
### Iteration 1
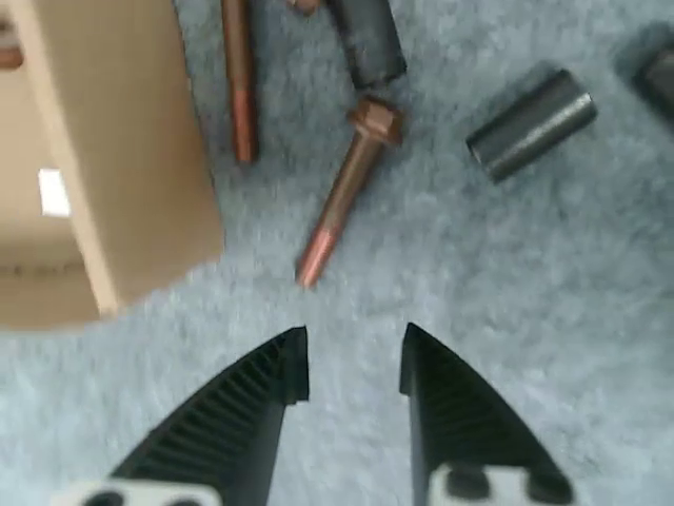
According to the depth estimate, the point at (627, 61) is 141 mm from the camera.

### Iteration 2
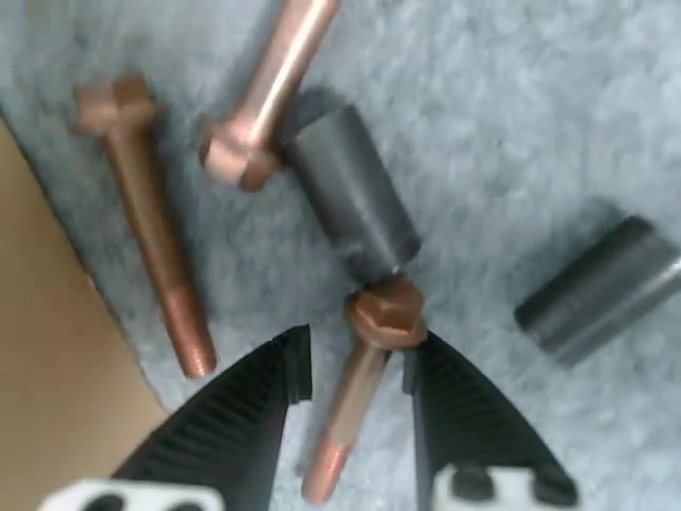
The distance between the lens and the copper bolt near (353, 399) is 123 mm.
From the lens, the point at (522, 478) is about 73 mm away.
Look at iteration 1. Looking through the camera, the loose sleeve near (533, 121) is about 138 mm away.
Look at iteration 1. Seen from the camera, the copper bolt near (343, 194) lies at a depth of 168 mm.
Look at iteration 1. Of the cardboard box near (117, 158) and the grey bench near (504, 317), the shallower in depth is the cardboard box.
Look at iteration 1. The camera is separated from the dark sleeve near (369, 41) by 145 mm.
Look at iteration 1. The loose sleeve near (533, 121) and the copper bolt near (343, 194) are 64 mm apart.
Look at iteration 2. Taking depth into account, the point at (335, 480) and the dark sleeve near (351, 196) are 87 mm apart.
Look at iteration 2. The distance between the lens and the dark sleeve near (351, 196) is 96 mm.
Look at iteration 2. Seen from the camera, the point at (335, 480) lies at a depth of 138 mm.
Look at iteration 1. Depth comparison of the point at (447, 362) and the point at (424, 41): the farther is the point at (424, 41).
